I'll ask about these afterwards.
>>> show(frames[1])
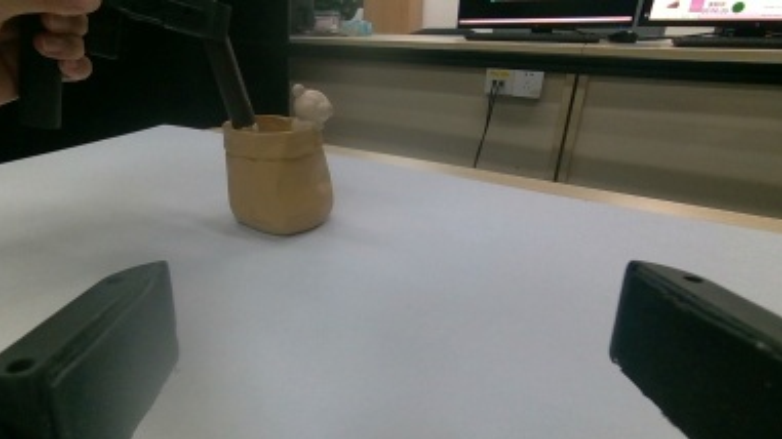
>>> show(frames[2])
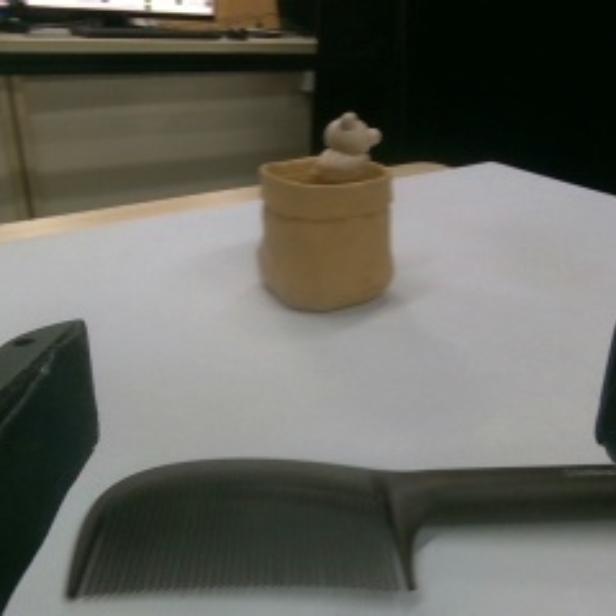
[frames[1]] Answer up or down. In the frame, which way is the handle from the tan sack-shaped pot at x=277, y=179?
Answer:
Up.
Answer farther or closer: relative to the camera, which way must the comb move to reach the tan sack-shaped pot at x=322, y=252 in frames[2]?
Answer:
Farther.
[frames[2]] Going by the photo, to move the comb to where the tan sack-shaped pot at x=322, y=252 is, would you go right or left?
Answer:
Right.
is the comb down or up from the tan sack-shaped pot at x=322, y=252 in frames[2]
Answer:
Down.
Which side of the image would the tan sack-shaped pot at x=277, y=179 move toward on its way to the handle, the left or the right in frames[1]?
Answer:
Left.
